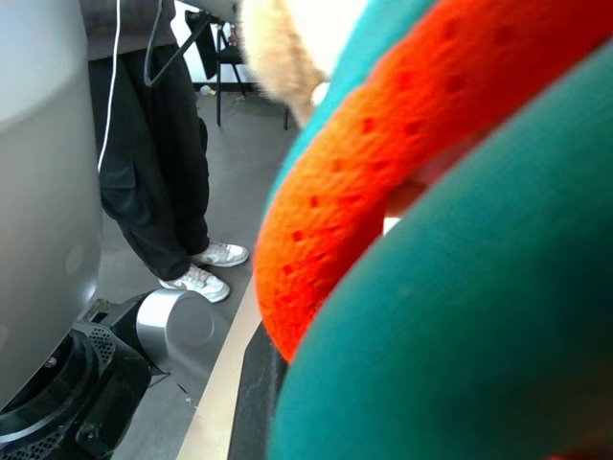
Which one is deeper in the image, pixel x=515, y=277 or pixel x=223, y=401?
Pixel x=223, y=401

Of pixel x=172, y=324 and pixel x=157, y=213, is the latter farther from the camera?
Yes

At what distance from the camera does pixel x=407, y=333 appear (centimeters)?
5.3 cm

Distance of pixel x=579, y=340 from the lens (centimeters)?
5.3 cm

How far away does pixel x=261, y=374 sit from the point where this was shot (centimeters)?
6.7 cm

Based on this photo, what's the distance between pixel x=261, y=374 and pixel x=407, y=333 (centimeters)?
2.8 cm

